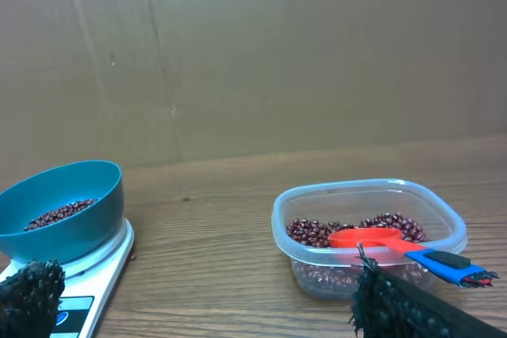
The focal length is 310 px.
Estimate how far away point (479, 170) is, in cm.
44.5
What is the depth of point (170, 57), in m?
0.569
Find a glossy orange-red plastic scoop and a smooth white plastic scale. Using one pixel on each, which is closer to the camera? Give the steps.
Glossy orange-red plastic scoop: at (389, 239), depth ≈ 25.2 cm
Smooth white plastic scale: at (93, 272), depth ≈ 34.5 cm
Comparison: 25.2 < 34.5
Closer: glossy orange-red plastic scoop
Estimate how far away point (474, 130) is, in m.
0.561
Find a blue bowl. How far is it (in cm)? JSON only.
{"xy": [86, 179], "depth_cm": 44.7}
